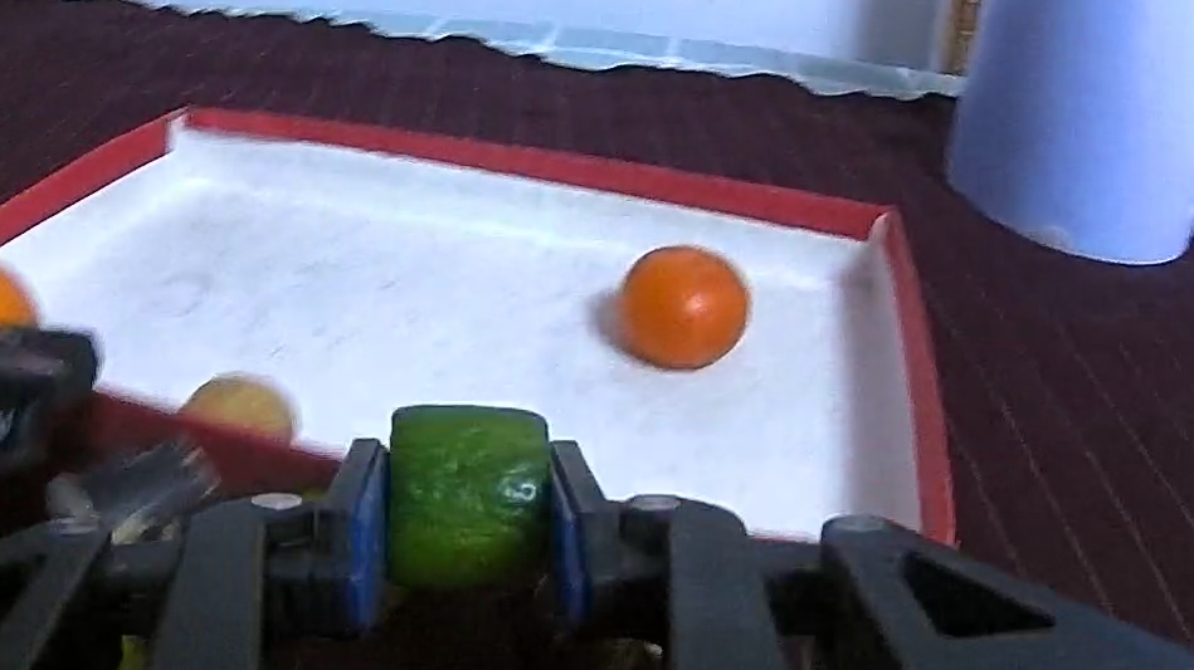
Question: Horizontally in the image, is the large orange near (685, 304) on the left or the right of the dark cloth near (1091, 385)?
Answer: left

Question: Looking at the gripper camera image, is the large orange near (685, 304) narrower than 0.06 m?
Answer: Yes

